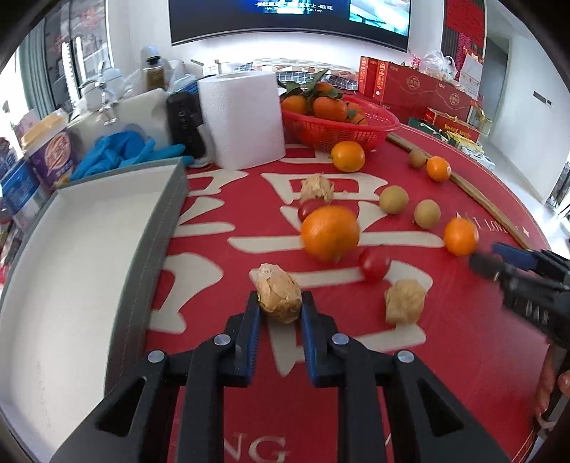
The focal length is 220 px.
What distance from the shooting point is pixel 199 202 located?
0.614 feet

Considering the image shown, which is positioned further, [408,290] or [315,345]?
[408,290]

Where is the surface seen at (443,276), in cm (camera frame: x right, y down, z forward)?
(13.0, 2.7, 13.7)

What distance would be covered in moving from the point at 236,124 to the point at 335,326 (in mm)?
188

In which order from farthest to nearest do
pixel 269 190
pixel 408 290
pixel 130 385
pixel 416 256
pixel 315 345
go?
1. pixel 269 190
2. pixel 416 256
3. pixel 408 290
4. pixel 315 345
5. pixel 130 385

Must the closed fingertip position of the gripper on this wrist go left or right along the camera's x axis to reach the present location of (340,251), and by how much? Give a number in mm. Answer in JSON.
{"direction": "right", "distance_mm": 38}

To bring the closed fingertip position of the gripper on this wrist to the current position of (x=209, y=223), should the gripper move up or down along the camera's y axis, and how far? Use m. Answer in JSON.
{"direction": "up", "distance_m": 0.051}

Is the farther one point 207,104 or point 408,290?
point 207,104

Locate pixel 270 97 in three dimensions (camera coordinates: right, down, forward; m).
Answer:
(-0.009, -0.140, 0.176)

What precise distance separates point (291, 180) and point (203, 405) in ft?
0.641

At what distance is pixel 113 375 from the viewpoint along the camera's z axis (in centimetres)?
6.7

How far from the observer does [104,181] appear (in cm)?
17.4

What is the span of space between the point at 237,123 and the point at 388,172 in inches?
6.90

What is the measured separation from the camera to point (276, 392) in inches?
3.75

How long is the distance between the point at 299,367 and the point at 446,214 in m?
0.208

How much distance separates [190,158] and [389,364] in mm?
253

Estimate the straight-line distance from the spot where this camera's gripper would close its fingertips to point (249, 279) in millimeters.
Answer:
24

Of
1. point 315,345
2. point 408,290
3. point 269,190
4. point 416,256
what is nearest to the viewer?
point 315,345

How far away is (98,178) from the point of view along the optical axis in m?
0.172

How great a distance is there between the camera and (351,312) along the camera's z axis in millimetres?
124

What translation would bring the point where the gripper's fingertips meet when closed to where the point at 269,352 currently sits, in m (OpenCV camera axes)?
(-0.006, 0.025, -0.021)

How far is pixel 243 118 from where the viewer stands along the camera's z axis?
7.08 inches

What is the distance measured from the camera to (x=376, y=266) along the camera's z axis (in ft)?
0.413

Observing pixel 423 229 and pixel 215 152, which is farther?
pixel 215 152

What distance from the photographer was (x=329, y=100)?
0.202 meters

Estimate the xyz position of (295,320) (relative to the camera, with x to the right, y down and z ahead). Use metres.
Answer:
(0.009, 0.045, 0.122)

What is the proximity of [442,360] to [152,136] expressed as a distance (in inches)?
13.36
